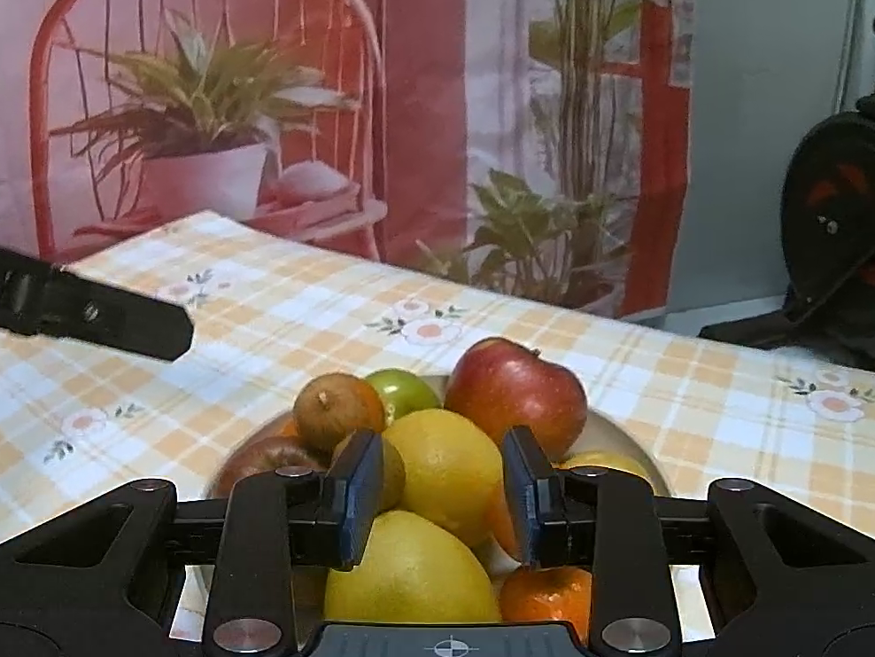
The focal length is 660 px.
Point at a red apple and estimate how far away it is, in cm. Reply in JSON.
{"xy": [506, 385], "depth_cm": 27.8}
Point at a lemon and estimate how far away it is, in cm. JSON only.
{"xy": [452, 461], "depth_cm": 24.0}
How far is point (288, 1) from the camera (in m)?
0.67
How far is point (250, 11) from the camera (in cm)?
65.3
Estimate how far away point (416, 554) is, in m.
0.19
